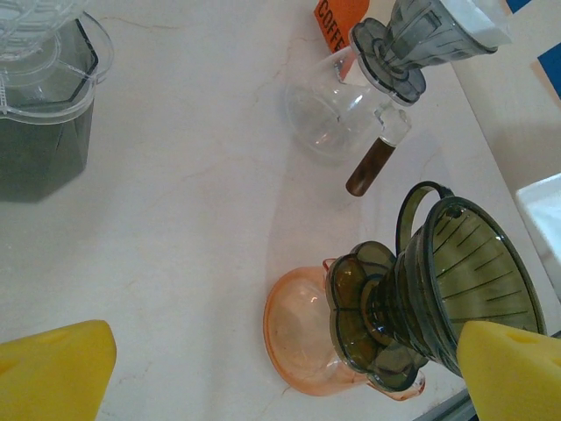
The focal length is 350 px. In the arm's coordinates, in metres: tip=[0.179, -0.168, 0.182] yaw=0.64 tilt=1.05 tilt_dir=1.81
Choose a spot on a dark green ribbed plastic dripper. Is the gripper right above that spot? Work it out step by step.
Dark green ribbed plastic dripper: at (473, 272)
Where the gripper would land: (140, 368)
Offset right in the image ≈ 0.163 m
Offset up in the image ≈ 0.052 m
Image right, in the arm's axes = (cos(yaw), sin(yaw)) = (cos(0.64), sin(0.64)) = (0.802, 0.597)
Image up, in the arm's axes = (-sin(yaw), cos(yaw)) = (-0.597, 0.802)
Move = offset right × image right + offset up × image up = 0.163 × (0.802, 0.597) + 0.052 × (-0.597, 0.802) = (0.100, 0.139) m
New position = tip + move = (0.179, -0.168) + (0.100, 0.139) = (0.279, -0.029) m
Length of the move = √(0.100² + 0.139²) = 0.171 m
Lined up (within 0.02 m)? 0.171 ≥ 0.02, so no
